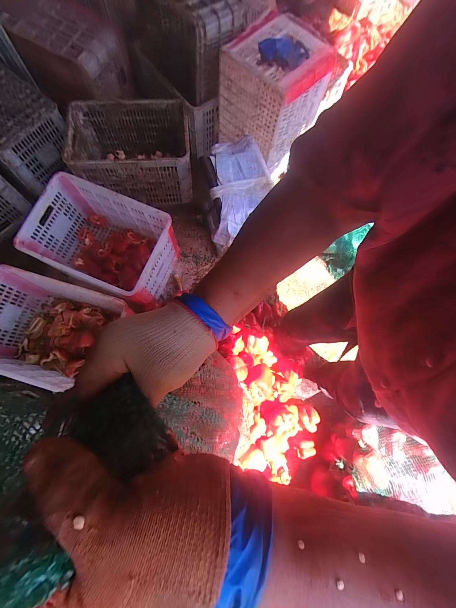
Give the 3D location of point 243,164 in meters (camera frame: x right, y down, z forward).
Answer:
(0.061, -0.581, 1.088)

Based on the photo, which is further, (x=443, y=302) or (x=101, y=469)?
(x=443, y=302)

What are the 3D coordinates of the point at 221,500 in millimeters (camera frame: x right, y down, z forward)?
(-4, 100, 125)

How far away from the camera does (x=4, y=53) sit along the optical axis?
117.8 centimetres

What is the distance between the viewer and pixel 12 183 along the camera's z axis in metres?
1.187

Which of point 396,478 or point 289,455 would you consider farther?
point 289,455

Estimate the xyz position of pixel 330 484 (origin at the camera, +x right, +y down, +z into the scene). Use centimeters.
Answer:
(39.5, 70.1, 97.0)

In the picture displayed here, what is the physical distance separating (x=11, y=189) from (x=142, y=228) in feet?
1.940

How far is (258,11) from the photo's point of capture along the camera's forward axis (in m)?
1.407

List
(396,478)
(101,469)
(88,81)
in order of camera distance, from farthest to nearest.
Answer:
(88,81)
(396,478)
(101,469)

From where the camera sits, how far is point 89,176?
3.661ft

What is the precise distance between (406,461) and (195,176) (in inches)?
55.18

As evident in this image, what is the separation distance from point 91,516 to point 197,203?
4.425ft

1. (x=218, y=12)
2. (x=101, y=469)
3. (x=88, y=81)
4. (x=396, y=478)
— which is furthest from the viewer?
(x=88, y=81)

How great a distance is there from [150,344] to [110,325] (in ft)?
0.125

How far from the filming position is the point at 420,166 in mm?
137

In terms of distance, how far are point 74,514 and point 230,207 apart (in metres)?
1.028

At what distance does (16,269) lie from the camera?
89.9cm

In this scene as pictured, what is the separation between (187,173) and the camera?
44.97 inches

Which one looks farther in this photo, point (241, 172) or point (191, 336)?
point (241, 172)

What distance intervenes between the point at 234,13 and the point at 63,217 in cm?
106.3

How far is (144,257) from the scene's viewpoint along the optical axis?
1.207 meters

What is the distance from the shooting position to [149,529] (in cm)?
10.2
